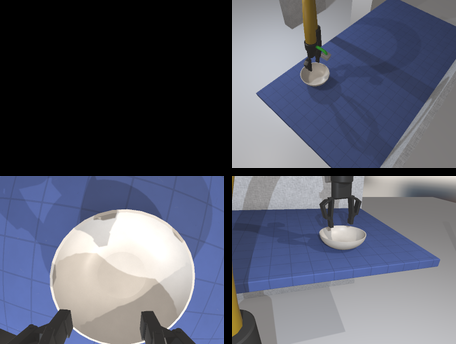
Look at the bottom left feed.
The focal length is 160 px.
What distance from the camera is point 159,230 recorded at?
167mm

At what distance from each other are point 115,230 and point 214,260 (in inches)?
6.12

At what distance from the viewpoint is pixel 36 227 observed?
19.5 cm

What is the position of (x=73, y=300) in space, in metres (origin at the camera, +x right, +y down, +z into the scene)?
(-0.049, 0.051, 0.192)

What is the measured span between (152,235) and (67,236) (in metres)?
0.096

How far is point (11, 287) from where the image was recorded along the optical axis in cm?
21.4

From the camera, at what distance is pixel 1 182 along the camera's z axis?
7.03 inches

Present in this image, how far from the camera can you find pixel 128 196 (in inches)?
7.36

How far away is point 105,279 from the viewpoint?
206 mm

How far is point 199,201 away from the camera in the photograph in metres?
0.186

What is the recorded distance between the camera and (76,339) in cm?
23.3

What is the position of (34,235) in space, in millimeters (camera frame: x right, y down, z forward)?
(-106, -34, 197)

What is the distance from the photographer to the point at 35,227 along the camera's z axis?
7.67 inches

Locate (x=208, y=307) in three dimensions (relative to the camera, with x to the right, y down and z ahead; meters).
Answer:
(0.161, 0.079, 0.222)
